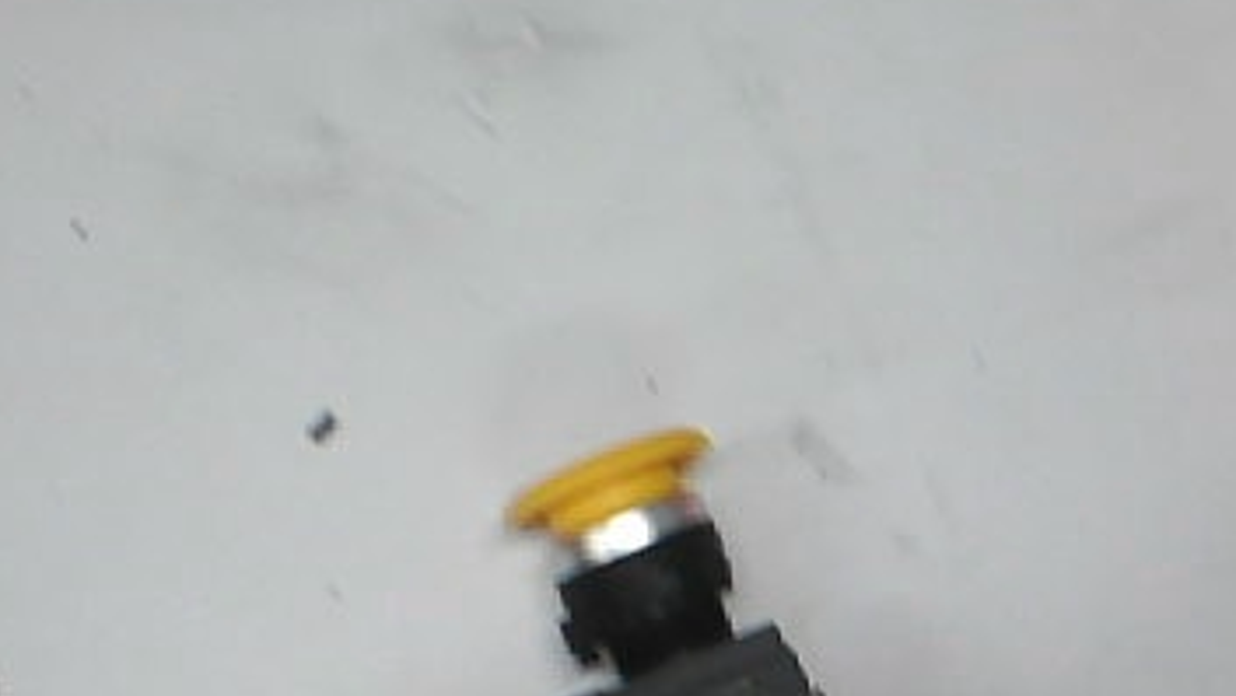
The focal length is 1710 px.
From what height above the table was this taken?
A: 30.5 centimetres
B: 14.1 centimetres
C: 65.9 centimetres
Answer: A
